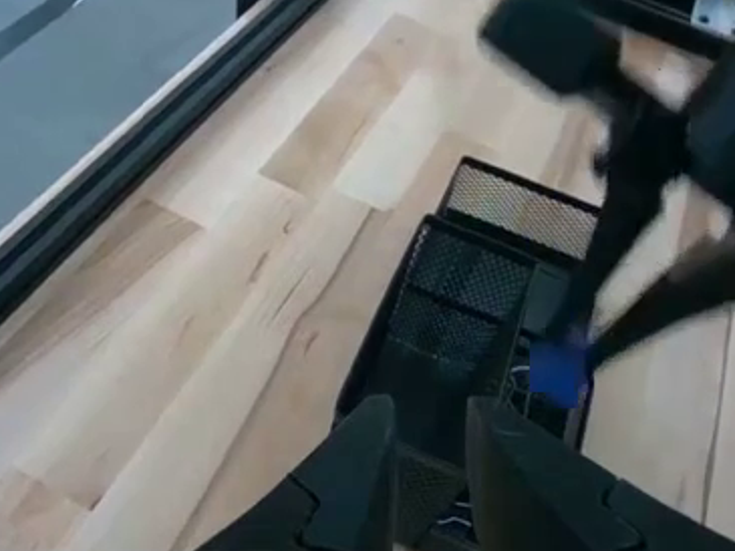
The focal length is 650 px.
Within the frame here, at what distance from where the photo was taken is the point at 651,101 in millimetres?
210

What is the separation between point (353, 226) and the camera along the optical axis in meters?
0.402

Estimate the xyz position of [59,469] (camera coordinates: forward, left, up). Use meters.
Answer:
(0.288, 0.138, -0.087)

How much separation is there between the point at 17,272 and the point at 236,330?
0.113 metres

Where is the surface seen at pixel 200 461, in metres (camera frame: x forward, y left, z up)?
(0.300, 0.078, -0.087)

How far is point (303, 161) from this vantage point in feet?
1.407

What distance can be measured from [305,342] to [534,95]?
0.946 ft

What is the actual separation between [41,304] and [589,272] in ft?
0.886

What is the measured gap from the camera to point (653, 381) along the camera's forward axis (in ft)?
1.193

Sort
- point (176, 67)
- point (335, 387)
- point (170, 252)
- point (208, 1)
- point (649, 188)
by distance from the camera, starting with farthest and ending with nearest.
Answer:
point (208, 1), point (176, 67), point (170, 252), point (335, 387), point (649, 188)

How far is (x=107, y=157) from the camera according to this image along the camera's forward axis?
38.5cm

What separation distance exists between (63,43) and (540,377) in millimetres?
1887

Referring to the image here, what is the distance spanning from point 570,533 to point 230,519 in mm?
253

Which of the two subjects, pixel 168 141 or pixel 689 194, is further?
pixel 689 194

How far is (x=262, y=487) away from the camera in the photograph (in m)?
0.297

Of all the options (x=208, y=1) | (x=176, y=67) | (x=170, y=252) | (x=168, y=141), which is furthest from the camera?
(x=208, y=1)

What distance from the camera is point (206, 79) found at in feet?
1.464

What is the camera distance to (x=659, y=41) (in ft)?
1.902

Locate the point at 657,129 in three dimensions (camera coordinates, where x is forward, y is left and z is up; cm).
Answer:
(20.7, -9.1, 4.6)

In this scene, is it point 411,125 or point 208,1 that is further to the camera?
point 208,1

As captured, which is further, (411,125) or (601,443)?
(411,125)

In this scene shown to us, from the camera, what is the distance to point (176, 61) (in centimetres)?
179.7

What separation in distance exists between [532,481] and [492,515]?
0.054ft
